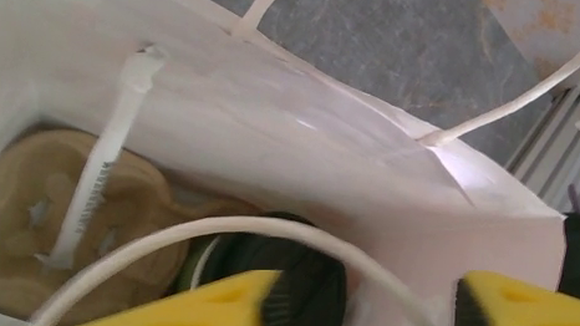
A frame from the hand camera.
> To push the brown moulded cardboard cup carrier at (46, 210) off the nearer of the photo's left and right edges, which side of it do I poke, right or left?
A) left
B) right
B
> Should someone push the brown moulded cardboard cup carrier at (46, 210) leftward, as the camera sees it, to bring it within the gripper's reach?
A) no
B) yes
A
